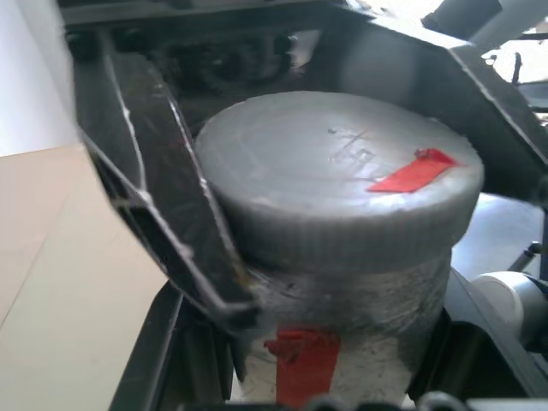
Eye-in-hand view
What's the z-distance of the jar at x=350, y=360 from the camera? Answer in a sentence.
The camera is 5.8 cm from the jar at x=350, y=360.
What's the z-distance of the spot at pixel x=422, y=318 from the camera? Answer in a sentence.
The camera is 5.9 cm from the spot at pixel x=422, y=318.
What's the z-distance of the spot at pixel x=218, y=56 from the camera? Answer in a sentence.
The camera is 7.7 cm from the spot at pixel x=218, y=56.
What's the z-distance of the spot at pixel x=481, y=67 from the camera? Answer in a sentence.
The camera is 5.7 cm from the spot at pixel x=481, y=67.
What's the z-distance of the spot at pixel x=157, y=35 from the camera? Answer in a sentence.
The camera is 6.9 cm from the spot at pixel x=157, y=35.
What's the z-distance of the spot at pixel x=243, y=77 from the camera? Answer in a sentence.
The camera is 8.2 cm from the spot at pixel x=243, y=77.
Tell which is farther away: the spot at pixel x=324, y=385 or the spot at pixel x=43, y=303. Answer in a sentence.
I think the spot at pixel x=43, y=303.
How distant is the spot at pixel x=422, y=318 from the jar at x=350, y=360? Answer in a sentence.
I'd say 1.5 cm.
